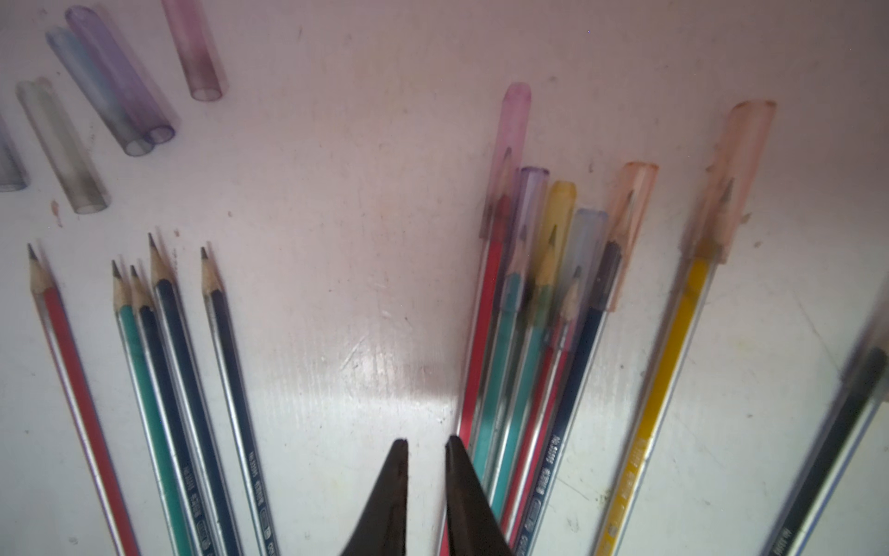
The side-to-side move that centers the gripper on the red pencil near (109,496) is sixteen centimetres left.
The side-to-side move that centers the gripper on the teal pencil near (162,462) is thirteen centimetres left.
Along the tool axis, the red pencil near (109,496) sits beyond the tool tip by three centimetres.
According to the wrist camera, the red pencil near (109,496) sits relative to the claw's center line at eight centimetres down.
